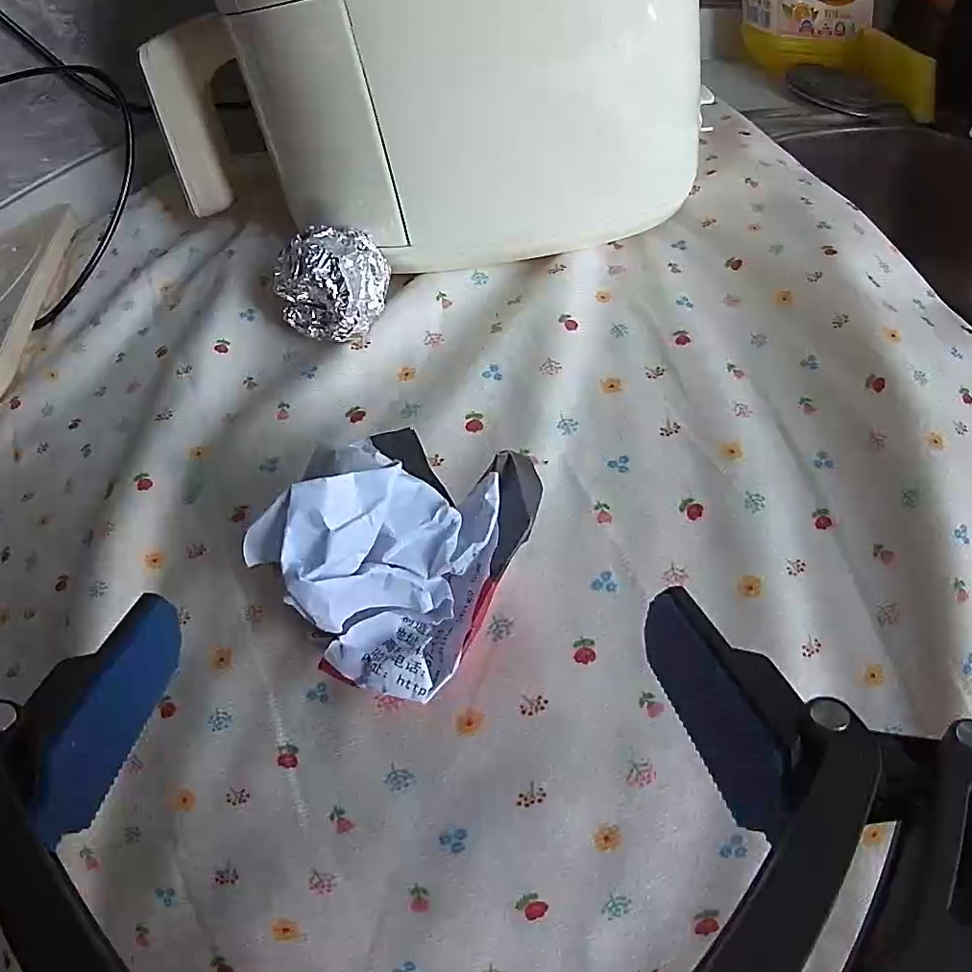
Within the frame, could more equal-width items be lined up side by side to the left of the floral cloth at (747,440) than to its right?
yes
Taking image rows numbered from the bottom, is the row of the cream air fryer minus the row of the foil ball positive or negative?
positive
